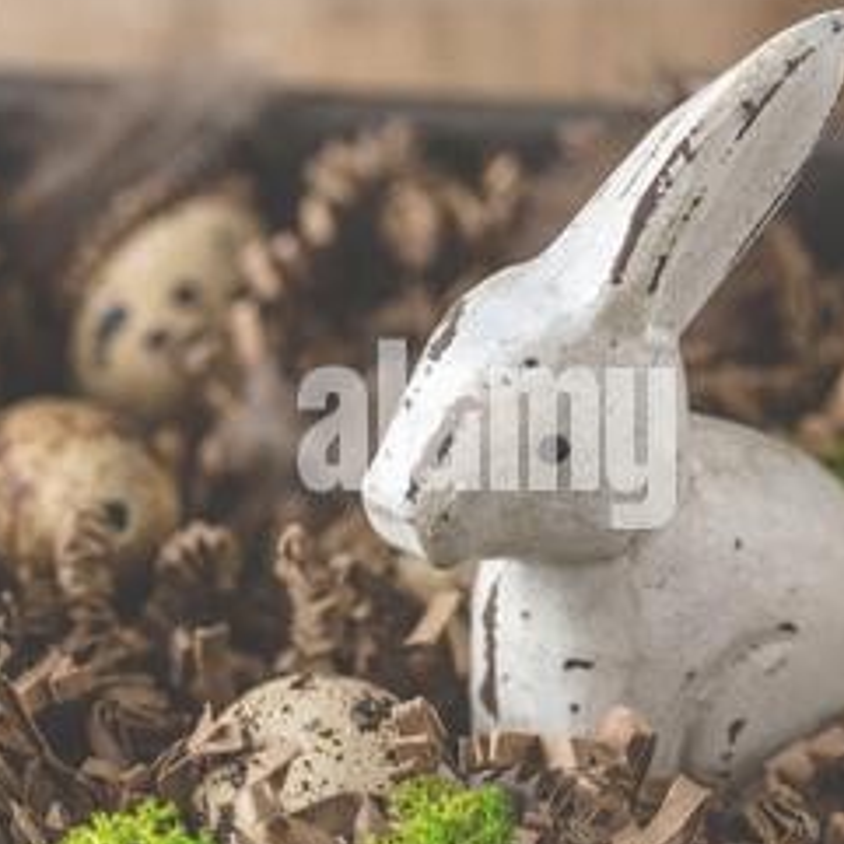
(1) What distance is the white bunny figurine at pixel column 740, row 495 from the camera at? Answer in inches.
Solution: It's 22.6in away.
